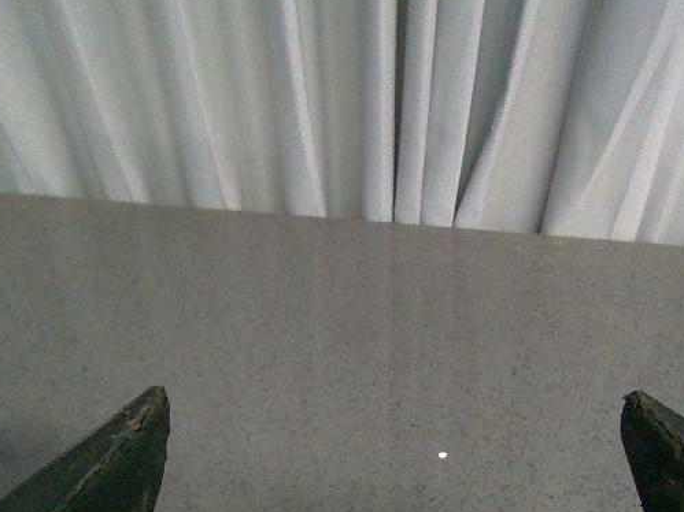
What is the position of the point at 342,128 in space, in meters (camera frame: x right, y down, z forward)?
(0.000, -0.154, 0.666)

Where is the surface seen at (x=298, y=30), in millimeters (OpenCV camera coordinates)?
(-46, -239, 591)

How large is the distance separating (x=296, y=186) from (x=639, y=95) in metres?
0.39

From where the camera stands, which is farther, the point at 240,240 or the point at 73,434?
the point at 240,240

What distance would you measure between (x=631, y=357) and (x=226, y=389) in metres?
0.34

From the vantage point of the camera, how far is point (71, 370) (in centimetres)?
46.7

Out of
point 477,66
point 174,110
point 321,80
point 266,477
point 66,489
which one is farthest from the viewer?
point 174,110

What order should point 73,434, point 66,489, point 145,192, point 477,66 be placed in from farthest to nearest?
point 145,192, point 477,66, point 73,434, point 66,489

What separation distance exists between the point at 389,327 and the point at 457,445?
0.14 meters

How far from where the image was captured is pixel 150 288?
57.5 cm

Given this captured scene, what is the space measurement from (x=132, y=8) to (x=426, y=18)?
346 millimetres

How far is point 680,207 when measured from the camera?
0.60 meters

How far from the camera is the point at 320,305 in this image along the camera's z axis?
1.766ft

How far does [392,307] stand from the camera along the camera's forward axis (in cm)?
53.2

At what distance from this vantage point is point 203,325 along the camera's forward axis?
0.52 meters

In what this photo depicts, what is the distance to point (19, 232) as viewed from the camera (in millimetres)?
698

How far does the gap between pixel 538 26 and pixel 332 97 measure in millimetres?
236

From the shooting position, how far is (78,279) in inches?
23.32

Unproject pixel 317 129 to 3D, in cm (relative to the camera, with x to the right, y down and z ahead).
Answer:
(-2.9, -15.1, 66.3)

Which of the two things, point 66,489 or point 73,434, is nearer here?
point 66,489

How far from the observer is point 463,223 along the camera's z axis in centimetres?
66.0

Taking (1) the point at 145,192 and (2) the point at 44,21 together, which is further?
(1) the point at 145,192

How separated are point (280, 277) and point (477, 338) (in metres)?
0.22
